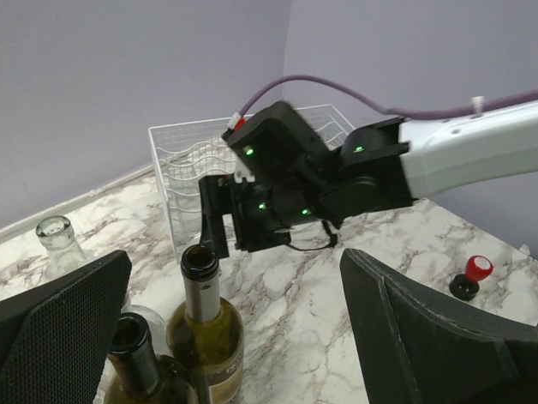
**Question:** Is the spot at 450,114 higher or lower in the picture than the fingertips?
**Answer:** higher

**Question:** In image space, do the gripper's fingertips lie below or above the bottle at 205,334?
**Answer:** above

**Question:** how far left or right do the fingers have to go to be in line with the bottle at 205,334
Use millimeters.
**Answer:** left by 34

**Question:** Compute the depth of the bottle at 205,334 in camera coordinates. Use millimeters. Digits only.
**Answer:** 321

